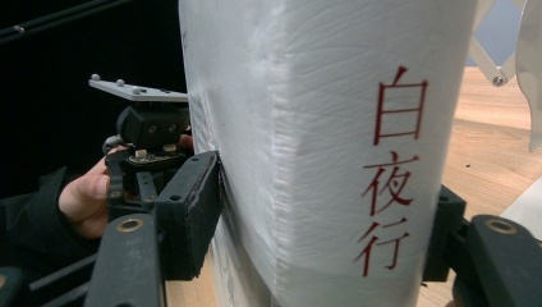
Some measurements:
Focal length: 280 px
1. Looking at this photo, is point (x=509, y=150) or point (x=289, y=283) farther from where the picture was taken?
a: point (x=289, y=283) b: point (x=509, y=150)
b: point (x=509, y=150)
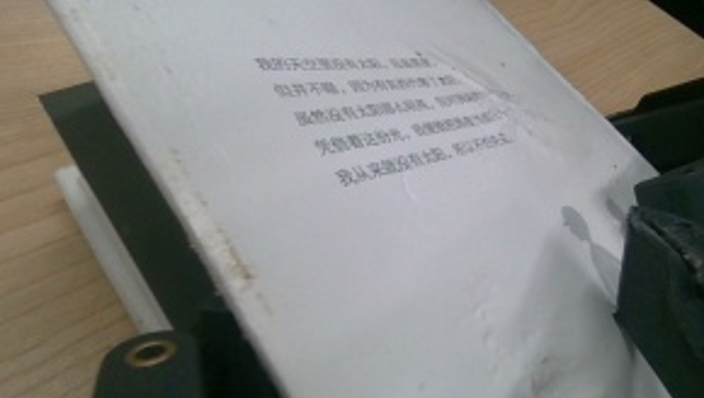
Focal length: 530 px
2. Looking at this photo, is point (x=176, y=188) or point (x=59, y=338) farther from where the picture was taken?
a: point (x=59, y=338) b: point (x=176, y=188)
a: point (x=59, y=338)
